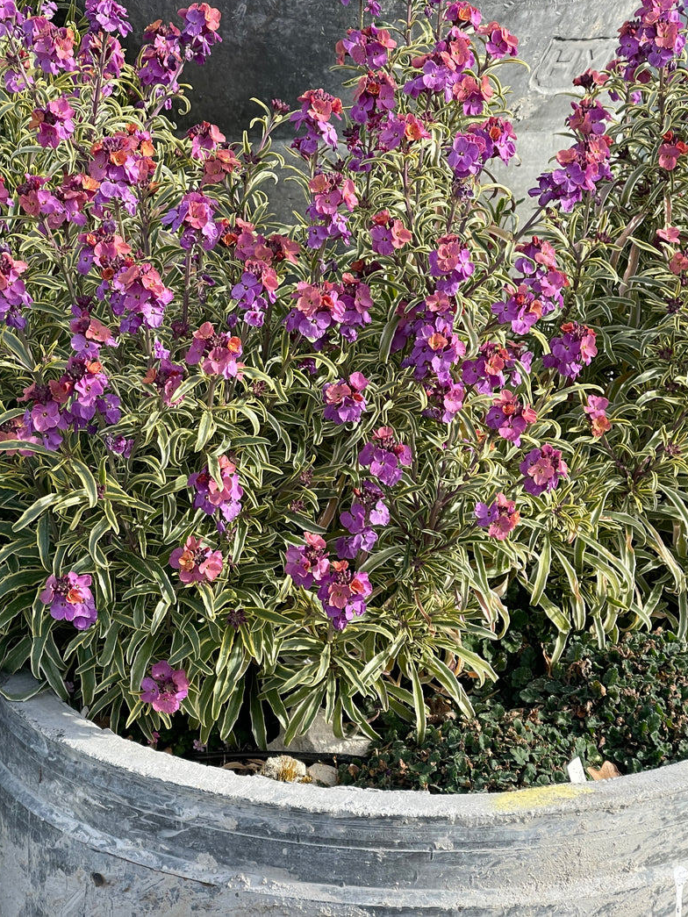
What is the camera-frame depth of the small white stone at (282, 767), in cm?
212.9
